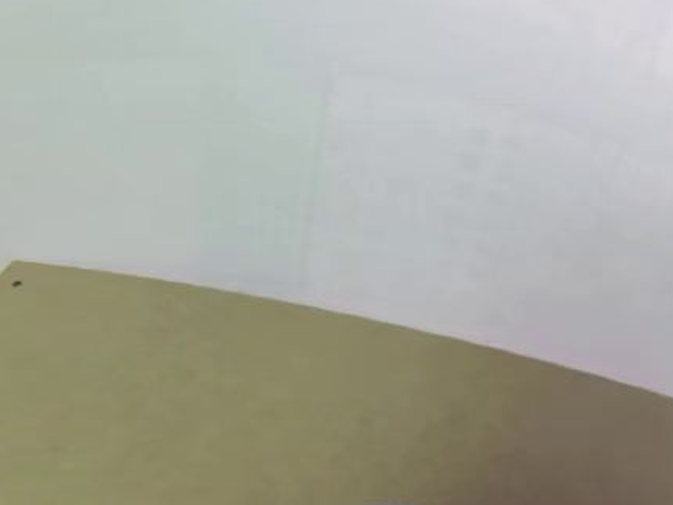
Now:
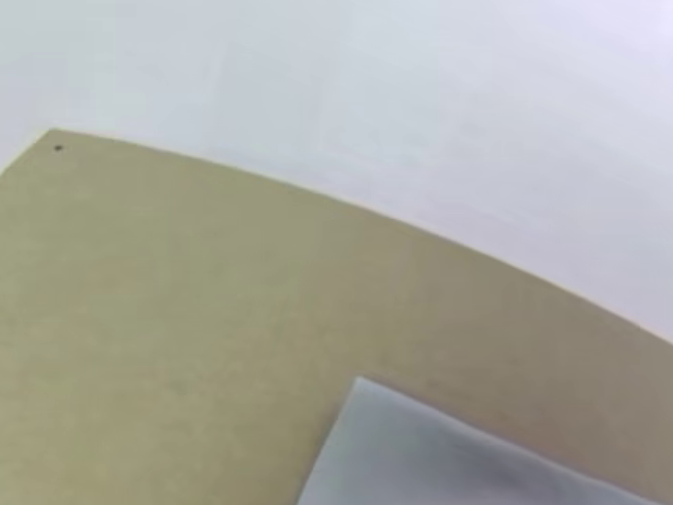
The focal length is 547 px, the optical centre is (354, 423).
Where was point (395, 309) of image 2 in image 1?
[404, 442]
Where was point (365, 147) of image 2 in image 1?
[352, 243]
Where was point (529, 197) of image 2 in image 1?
[555, 273]
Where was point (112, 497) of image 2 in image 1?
out of view
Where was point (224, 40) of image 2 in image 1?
[169, 140]
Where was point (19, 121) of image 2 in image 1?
out of view
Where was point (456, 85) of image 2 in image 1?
[444, 150]
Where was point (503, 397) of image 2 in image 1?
out of view
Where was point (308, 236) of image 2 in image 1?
[295, 362]
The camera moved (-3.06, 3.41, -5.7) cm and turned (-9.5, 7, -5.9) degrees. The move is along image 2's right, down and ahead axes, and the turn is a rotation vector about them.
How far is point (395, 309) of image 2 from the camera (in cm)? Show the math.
Match in image 1: (404, 442)
Lens distortion: small
With the camera's turn undone = (404, 442) rotated by (9.5, -7, 5.9) degrees = (340, 353)
Shift in x = 340 - 395 = -55 px
Pixels from centre = 340 - 354 = -14 px
Depth = (focal length * move right - pixels from centre * move ahead) / shift = (547 * (-3.06) - (-14) * (-5.7)) / (-55) = (-1673.82 - 79.8) / (-55) = -1753.62 / (-55) = 31.9 cm
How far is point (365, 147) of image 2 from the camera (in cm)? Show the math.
Match in image 1: (352, 243)
Lens distortion: too large to triangulate
Depth ≈ 33.3 cm
